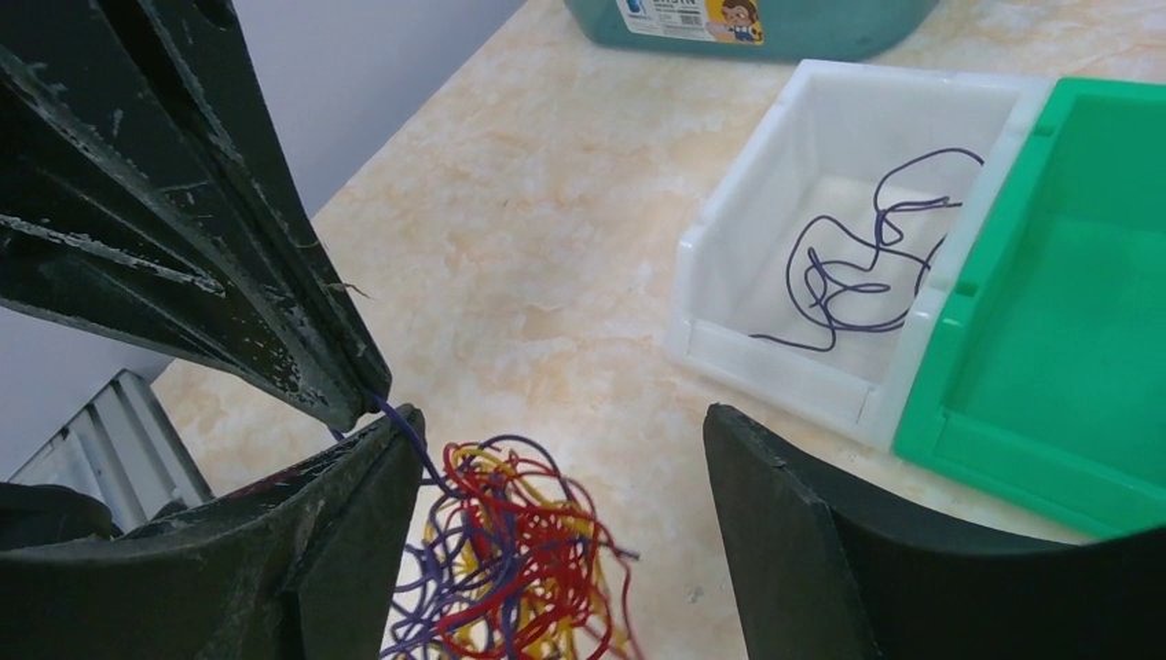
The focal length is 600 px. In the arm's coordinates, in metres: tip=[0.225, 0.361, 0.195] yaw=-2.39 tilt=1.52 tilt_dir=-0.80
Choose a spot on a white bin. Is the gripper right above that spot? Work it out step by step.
White bin: pixel (860, 116)
Spot straight below the gripper: (709, 588)
Offset right in the picture ≈ 0.128 m
Offset up in the picture ≈ 0.222 m
Picture right, in the arm's axes = (cos(yaw), sin(yaw)) = (cos(-2.39), sin(-2.39)) = (-0.731, -0.683)
Picture up, in the arm's axes = (-sin(yaw), cos(yaw)) = (0.683, -0.731)
Move = offset right × picture right + offset up × picture up = 0.128 × (-0.731, -0.683) + 0.222 × (0.683, -0.731) = (0.058, -0.250) m
Goal = tip + move = (0.225, 0.361) + (0.058, -0.250) = (0.283, 0.111) m
Length of the move = √(0.058² + (-0.250)²) = 0.257 m
Lined up (within 0.02 m)? 0.257 ≥ 0.02, so no
